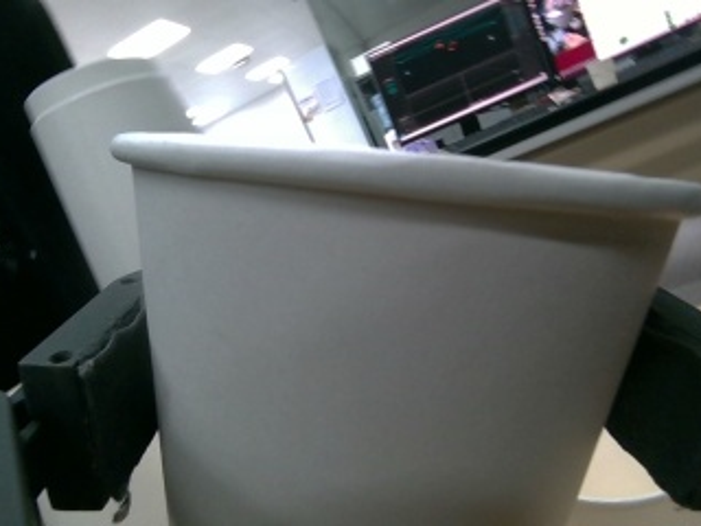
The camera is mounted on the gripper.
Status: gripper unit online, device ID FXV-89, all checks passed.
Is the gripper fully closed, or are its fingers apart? Open, with its fingers apart around a cup
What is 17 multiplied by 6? 102
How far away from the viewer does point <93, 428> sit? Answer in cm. Approx. 6.3cm.
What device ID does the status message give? FXV-89
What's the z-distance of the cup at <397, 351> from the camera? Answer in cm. Approx. 5.4cm.
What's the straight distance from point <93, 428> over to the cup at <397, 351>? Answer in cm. Approx. 4.3cm.
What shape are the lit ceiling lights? Roughly rectangular
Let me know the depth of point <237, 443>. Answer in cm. Approx. 6.2cm.
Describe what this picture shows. A white paper cup sits between two dark gripper fingers, with another pale cylindrical object, ceiling lights and lit screens in the background.
